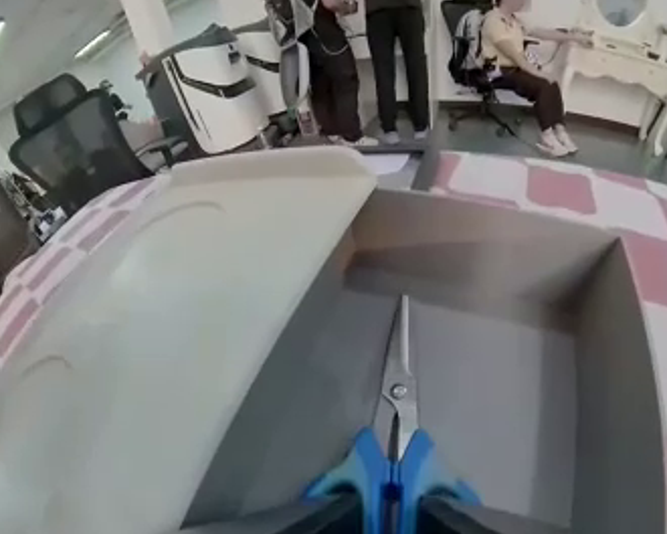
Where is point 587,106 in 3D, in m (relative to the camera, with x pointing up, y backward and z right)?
(1.605, -2.177, 2.135)

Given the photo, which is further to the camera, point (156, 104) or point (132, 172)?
point (156, 104)

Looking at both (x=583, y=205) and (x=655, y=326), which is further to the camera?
(x=583, y=205)

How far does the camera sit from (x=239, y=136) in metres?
2.339

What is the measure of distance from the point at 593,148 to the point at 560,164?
97.92 inches

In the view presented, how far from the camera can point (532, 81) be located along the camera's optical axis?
5.711 ft

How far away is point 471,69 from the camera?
208.9 cm

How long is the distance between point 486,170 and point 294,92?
221.9 cm

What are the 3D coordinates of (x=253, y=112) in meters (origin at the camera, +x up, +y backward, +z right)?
(1.208, -2.415, -0.631)

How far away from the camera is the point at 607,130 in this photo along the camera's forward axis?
2.141 m

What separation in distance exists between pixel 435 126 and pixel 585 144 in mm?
1203

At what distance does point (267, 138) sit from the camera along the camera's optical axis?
244.1 cm

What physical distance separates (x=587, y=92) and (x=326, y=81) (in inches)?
86.00

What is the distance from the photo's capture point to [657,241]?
17.8cm

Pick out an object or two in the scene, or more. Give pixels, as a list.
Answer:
- open grey box [613,371]

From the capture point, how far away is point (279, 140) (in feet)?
8.899

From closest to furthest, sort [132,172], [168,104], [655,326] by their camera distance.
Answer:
[655,326], [132,172], [168,104]

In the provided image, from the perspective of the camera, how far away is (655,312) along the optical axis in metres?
0.135
